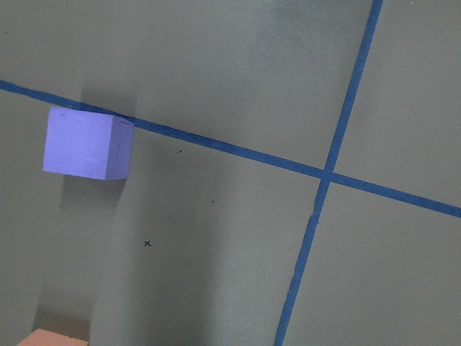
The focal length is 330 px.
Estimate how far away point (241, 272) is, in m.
0.359
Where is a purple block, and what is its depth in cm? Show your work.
Location: (88, 144)
Opposite edges: (84, 176), (93, 112)
Apparent size = √((93 − 84)² + (176 − 112)²) = 65 px
True size ≈ 5.8 cm
Distance from the camera = focal length × true size / apparent size = 330 × 5.8 / 65 = 29.4 cm
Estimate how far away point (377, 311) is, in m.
0.356
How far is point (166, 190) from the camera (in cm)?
36.0
